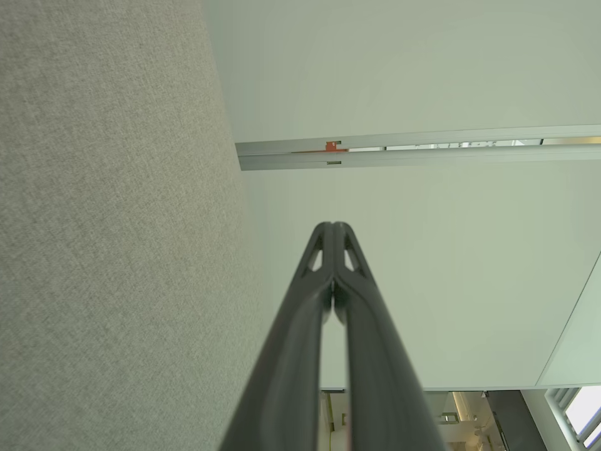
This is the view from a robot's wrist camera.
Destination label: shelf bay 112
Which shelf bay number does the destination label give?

Shelf bay 112

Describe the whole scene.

A dark gripper points into the view from the bottom, in front of a grey, fabric-like surface on the left and large pale panels on the right. A narrow gap edged with metallic strips runs between the panels, with a small orange-red item visible in it. Part of a room shows at the bottom right.

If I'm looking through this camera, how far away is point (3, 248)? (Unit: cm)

13.9 centimeters.

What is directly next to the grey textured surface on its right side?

Large smooth pale panels are next to the grey textured surface.

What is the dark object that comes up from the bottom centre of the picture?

The robot's gripper fingers

